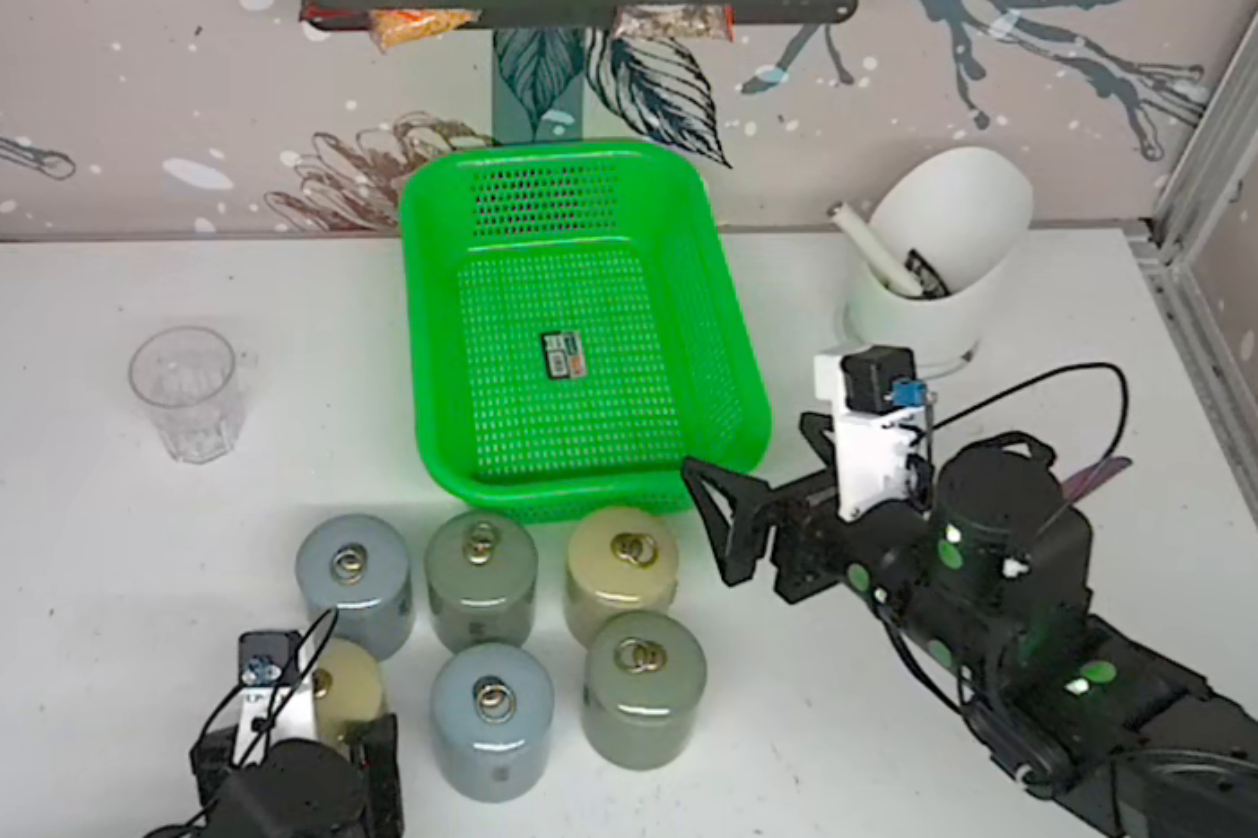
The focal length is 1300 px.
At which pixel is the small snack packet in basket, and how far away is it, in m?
(666, 17), 0.905 m
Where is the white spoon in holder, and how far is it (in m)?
(919, 271), 1.135 m
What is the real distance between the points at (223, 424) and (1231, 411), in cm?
87.2
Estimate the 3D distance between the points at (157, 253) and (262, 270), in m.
0.100
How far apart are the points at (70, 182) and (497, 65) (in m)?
0.420
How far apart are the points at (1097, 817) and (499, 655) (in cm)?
39.8
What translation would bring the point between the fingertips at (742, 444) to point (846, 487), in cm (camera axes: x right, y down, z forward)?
3.7, 1.6, -10.0
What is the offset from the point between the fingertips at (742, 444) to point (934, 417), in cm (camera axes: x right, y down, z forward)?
7.2, -2.4, -13.6
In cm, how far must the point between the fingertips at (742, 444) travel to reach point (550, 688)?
20.5
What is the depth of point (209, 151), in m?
1.211
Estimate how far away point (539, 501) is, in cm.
92.9
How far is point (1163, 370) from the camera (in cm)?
113.6
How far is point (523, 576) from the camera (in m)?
0.917
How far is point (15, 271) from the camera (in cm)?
123.1
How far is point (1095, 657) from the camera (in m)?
0.626
